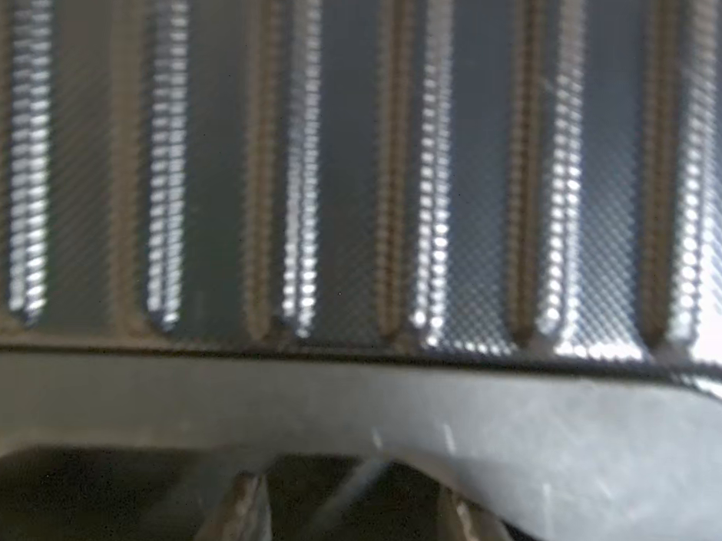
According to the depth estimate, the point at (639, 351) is 10.3 cm from the camera.
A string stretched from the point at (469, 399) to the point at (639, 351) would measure 3.5 cm.
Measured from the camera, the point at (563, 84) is 9.7 cm away.
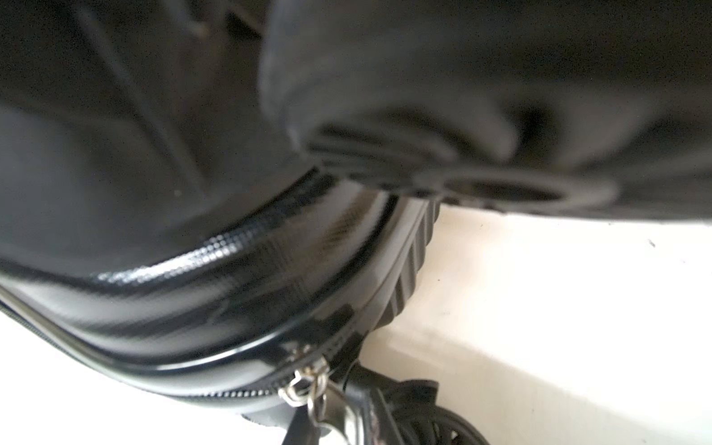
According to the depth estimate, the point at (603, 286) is 18.6 cm from the camera.
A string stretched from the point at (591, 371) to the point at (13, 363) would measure 39.5 cm.
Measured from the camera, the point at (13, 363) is 21.3 cm away.
